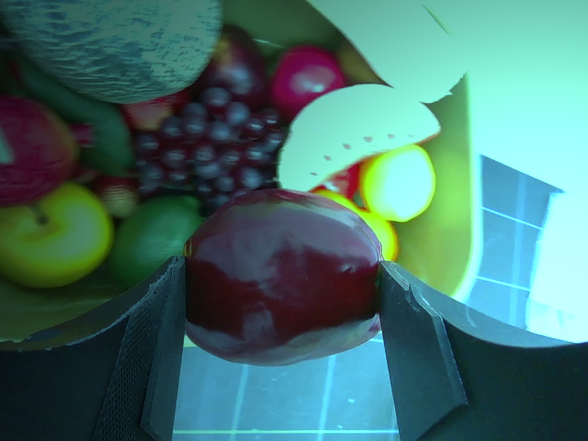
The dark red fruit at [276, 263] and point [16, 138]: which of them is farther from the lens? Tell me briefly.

Farther: point [16, 138]

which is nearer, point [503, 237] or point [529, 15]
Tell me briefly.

Should be point [529, 15].

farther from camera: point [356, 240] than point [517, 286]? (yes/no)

no

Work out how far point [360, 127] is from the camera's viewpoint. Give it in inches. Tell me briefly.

About 12.0 inches from the camera.

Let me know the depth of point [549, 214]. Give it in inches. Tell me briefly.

Somewhere near 24.2 inches.

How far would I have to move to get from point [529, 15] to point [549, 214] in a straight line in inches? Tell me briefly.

Straight line: 16.1 inches.

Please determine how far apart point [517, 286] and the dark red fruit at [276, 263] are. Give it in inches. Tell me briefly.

~23.1 inches

